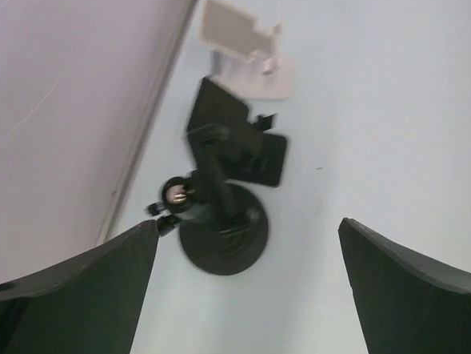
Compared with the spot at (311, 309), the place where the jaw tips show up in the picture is higher.
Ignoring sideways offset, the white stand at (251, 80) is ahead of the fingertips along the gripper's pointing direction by 31.5 cm.
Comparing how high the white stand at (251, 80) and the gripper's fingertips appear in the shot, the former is higher.
